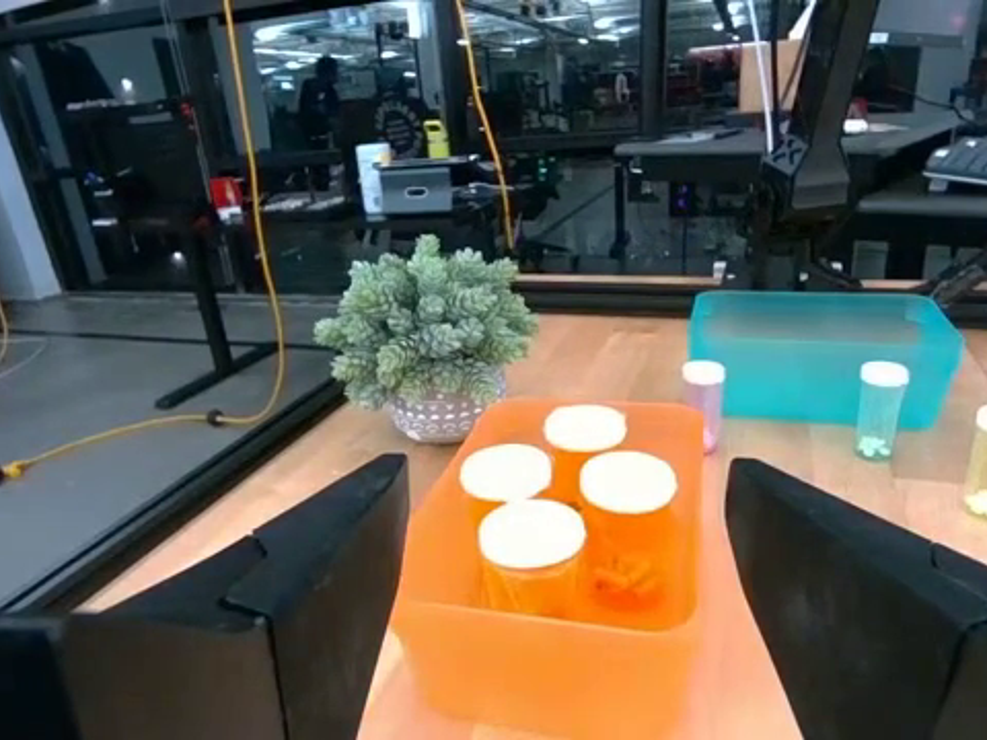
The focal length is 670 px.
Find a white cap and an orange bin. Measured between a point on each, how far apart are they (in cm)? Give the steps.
White cap: pixel (531, 531), depth ≈ 28.6 cm
Orange bin: pixel (558, 677), depth ≈ 25.1 cm
Gap in the image plane ≈ 4.8 cm
Depth gap = 28.6 - 25.1 = 3.5 cm
Distance = √(gap in the image plane² + depth gap²) = √(4.8² + 3.5²) = 5.9 cm
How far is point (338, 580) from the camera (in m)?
0.076
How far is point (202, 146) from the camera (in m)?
2.325
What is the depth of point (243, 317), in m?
3.757
